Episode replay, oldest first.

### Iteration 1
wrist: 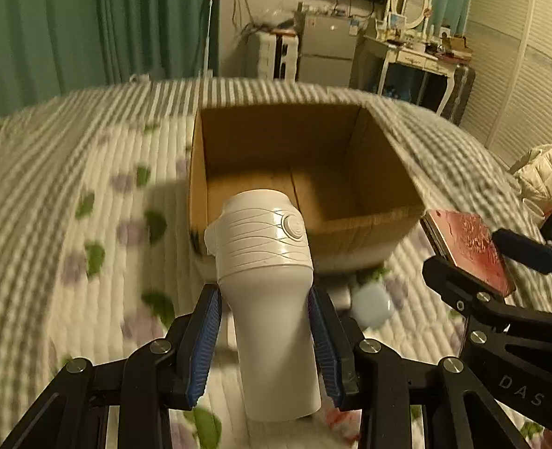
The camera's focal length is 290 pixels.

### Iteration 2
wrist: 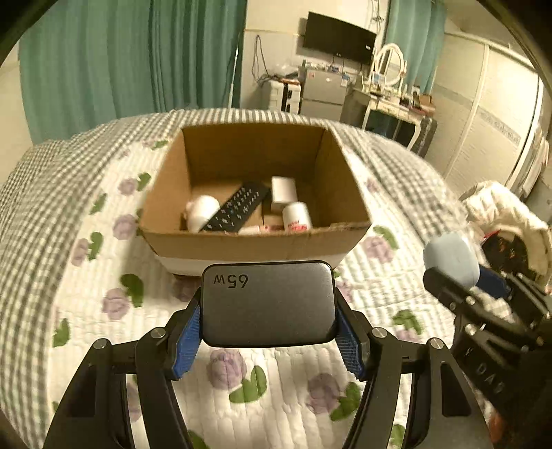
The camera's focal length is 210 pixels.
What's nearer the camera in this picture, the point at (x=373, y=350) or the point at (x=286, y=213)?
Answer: point at (x=373, y=350)
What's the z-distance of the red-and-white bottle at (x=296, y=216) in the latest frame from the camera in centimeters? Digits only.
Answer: 26.1
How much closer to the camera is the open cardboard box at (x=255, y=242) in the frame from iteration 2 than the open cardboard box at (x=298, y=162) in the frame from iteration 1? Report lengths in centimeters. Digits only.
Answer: 23.9
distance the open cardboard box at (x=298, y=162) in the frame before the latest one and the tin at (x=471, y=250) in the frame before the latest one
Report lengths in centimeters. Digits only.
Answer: 30.1
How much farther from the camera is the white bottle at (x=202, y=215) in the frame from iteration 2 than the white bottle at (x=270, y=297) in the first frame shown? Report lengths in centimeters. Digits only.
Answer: 14.9
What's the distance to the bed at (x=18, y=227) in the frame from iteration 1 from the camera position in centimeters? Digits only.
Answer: 23.4
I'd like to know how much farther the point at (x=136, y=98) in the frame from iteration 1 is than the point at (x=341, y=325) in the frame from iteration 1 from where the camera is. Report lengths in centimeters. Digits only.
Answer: 42.6
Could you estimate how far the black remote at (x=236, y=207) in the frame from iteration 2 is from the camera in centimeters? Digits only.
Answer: 27.3
